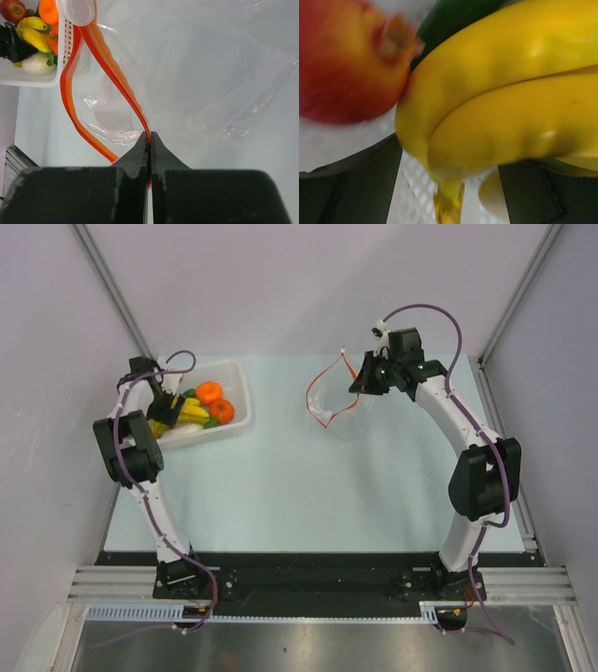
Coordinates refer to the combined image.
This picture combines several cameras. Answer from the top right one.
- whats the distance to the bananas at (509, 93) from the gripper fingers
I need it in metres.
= 0.077
